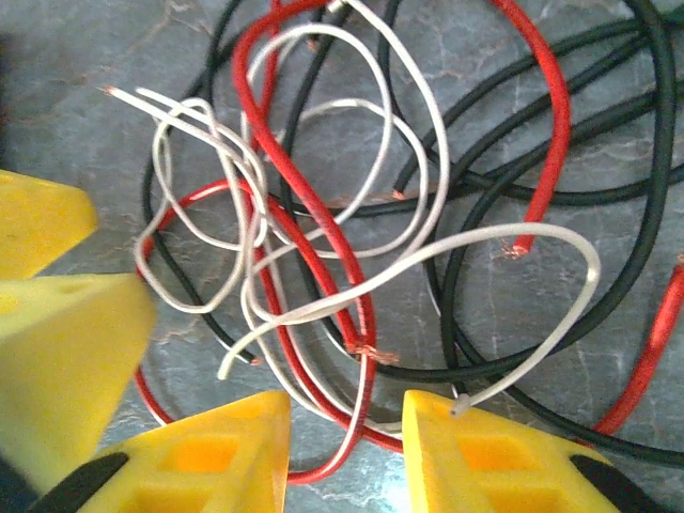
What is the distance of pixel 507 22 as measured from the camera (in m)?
0.106

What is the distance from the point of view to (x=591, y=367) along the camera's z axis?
3.75 inches

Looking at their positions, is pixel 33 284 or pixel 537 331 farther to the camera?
pixel 537 331

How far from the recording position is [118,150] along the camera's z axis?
17.0 cm

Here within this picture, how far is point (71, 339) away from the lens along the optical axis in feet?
0.238

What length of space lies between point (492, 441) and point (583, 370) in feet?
0.131

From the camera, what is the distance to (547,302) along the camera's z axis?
100mm

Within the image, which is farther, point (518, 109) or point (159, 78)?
point (159, 78)

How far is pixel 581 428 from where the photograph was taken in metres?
0.091

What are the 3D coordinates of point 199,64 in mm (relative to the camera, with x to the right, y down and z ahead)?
(-54, -69, 152)

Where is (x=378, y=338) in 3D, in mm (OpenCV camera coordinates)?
(9, 24, 118)

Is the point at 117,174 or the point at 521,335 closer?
the point at 521,335

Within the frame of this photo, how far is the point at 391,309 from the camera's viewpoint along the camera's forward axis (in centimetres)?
11.7

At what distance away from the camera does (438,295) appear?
10.8 centimetres

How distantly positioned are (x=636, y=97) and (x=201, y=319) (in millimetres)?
140

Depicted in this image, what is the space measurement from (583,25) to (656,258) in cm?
5.7

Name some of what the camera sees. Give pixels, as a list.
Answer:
- red strand [363, 417]

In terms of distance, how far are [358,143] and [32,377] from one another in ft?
0.308
